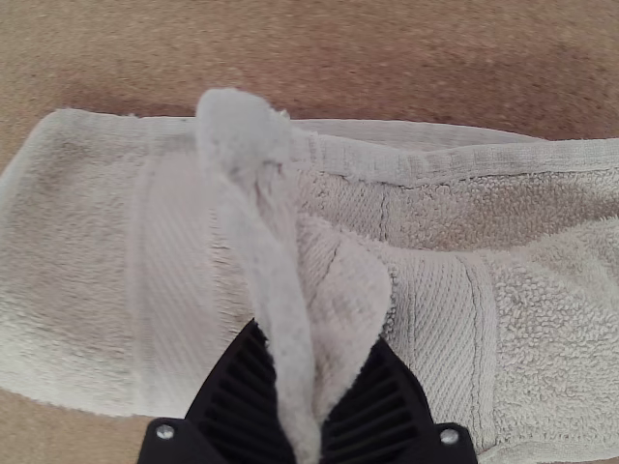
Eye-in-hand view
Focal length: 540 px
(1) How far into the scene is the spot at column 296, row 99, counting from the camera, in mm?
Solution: Approximately 177 mm.
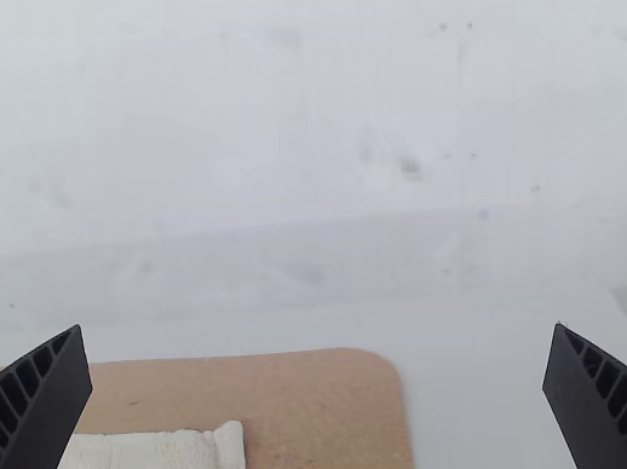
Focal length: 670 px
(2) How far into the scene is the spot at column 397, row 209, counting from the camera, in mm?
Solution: Approximately 795 mm.
